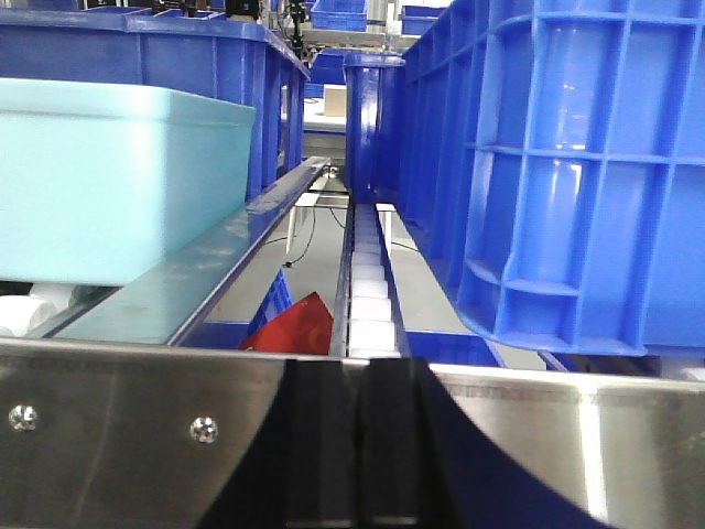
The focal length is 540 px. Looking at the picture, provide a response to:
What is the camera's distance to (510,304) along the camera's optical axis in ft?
0.828

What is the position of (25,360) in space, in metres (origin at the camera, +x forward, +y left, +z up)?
(0.178, 0.105, -0.037)

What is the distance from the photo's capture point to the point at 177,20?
482 millimetres

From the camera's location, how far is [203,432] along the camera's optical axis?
17.5 cm

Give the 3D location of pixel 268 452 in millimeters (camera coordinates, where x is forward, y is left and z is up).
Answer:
(83, 13, -31)

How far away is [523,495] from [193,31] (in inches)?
19.54

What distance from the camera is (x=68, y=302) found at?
0.287m

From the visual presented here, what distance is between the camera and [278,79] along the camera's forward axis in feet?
1.948

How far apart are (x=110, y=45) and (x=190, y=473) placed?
0.434m

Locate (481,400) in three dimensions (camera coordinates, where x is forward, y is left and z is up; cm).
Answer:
(17.8, -4.2, -5.0)

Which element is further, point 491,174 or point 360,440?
point 491,174

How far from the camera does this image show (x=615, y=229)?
240 millimetres

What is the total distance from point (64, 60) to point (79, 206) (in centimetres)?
29.2

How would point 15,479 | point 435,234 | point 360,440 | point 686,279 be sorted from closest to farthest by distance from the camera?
point 360,440 → point 15,479 → point 686,279 → point 435,234

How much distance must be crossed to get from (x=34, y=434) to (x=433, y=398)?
0.142 m

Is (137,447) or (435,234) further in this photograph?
(435,234)

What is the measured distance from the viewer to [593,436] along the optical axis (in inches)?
6.95

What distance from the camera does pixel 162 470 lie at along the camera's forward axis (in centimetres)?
17.2

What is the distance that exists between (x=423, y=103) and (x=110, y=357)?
368mm

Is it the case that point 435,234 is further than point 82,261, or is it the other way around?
point 435,234

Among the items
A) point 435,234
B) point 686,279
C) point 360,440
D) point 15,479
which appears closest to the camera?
point 360,440

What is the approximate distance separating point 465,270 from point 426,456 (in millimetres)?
208

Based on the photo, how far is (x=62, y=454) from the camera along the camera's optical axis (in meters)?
0.171
